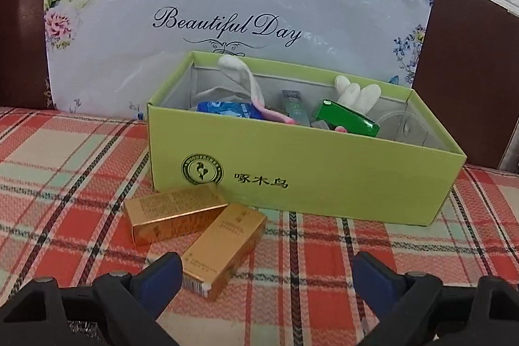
How much distance separates the camera from the red plaid cloth seen at column 18, row 196 (inches)? Tell me briefly. Estimated at 10 inches.
Can the hand, opened 3 inches, get around the brown box seen at column 185, row 211? Return a boolean. True
Checking: how far is the lime-green box seen at column 260, row 163 from my camera right now (inches)? Tell me briefly. Somewhere near 11 inches.
